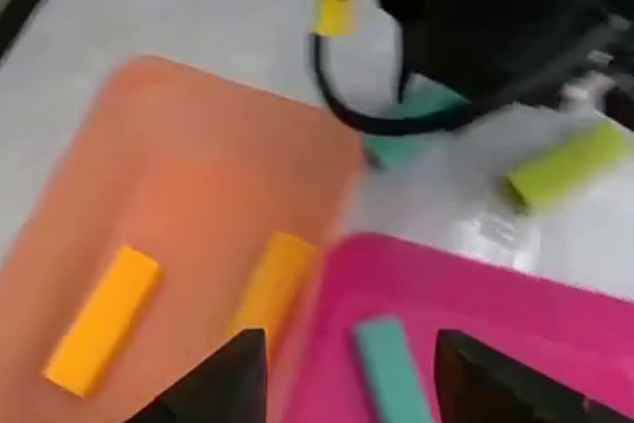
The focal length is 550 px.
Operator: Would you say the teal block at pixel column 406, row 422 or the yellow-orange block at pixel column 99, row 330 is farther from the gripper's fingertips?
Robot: The yellow-orange block.
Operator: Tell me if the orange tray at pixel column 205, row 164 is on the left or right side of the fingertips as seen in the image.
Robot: Left.
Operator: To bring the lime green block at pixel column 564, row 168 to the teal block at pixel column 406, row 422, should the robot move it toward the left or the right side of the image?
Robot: Left.
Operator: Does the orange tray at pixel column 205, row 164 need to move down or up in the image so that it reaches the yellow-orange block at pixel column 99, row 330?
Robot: Down.
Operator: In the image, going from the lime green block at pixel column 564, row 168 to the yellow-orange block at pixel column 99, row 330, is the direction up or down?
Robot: Down.
